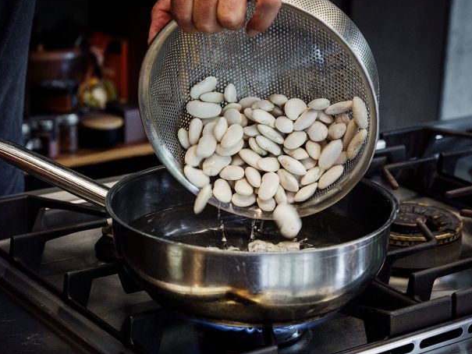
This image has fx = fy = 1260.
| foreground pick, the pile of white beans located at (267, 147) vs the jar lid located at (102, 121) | pile of white beans |
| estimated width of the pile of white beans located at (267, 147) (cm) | 15.5 |
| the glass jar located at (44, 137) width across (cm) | 5.1 |
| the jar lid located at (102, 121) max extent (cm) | 7.0 |
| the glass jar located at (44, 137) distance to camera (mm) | 2011 |
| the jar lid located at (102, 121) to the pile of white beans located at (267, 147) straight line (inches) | 40.0 |
